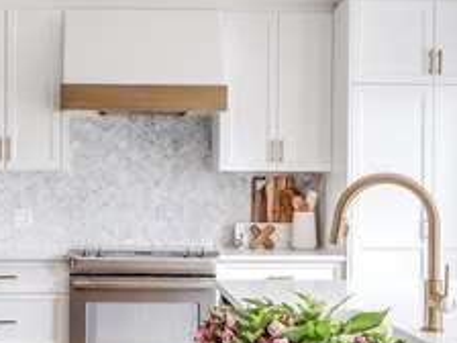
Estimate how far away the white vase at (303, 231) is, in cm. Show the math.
Opposite edges: (303, 211), (302, 251)
Actual size ≈ 23.7 cm
Size in pixels = sqrt((303 - 302)^2 + (251 - 211)^2) = 40 px
Focal length ≈ 780 px
Depth = focal length * actual size / size in pixels = 780 * 23.7 / 40 = 462.1 cm
